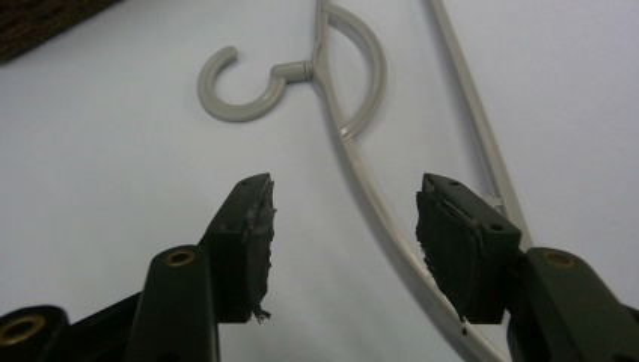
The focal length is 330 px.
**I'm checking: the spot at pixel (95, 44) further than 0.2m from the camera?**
yep

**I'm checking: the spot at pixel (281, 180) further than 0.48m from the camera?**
nope

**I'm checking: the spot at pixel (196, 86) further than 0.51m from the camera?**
nope

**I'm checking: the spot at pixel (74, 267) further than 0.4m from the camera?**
nope

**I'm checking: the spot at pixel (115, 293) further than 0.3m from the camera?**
nope

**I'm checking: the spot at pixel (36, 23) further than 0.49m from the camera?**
nope

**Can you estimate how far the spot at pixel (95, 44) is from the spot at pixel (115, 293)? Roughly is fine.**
0.20m

